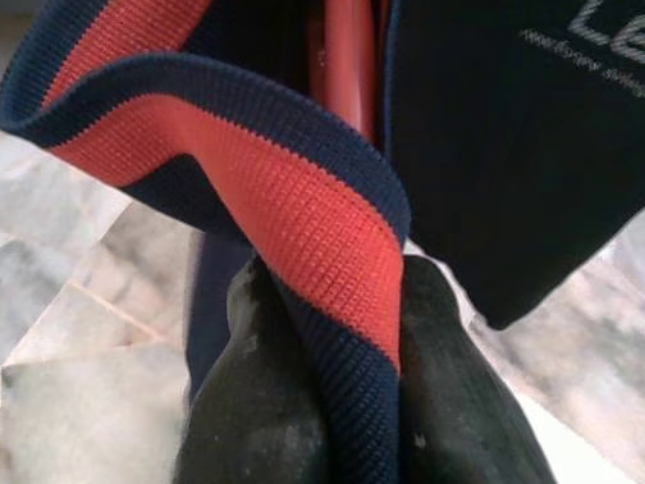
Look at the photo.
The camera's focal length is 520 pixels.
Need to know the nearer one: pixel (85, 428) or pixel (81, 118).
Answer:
pixel (81, 118)
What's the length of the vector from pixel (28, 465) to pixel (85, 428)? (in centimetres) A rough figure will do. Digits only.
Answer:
8
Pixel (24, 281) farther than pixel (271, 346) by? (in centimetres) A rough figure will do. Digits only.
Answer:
75
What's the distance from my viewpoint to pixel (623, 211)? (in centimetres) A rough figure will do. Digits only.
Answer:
46
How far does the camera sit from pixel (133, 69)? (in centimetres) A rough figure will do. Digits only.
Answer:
6
